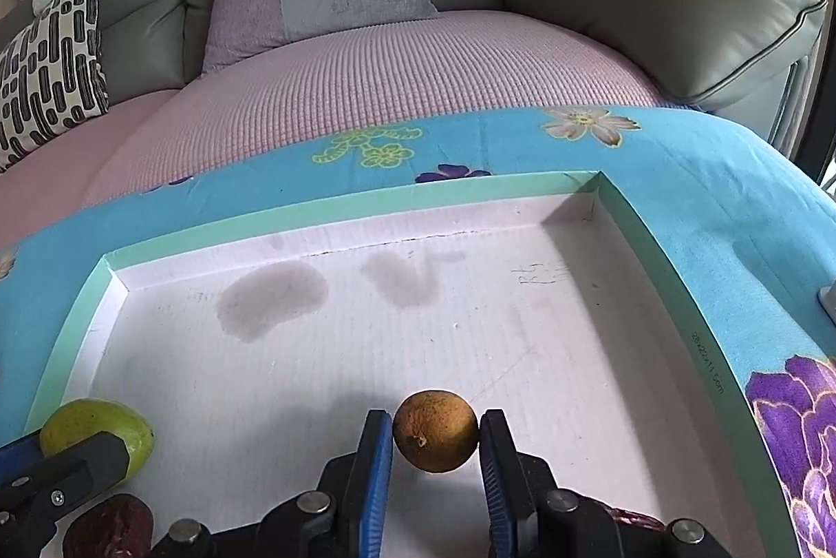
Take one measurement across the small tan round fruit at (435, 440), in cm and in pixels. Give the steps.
Actual size ≈ 2.4 cm
Endpoints: (435, 390), (435, 472)
Size in the image = 472 − 390 = 82 px
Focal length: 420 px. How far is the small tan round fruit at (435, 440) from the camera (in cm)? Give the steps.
Distance = focal length × actual size / size in the image = 420 × 2.4 / 82 = 12.3 cm
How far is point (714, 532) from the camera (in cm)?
10.7
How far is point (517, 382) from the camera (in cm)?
15.6
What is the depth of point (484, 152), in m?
0.268
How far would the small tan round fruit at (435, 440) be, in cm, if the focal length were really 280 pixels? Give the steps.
Distance = focal length × actual size / size in the image = 280 × 2.4 / 82 = 8.2 cm
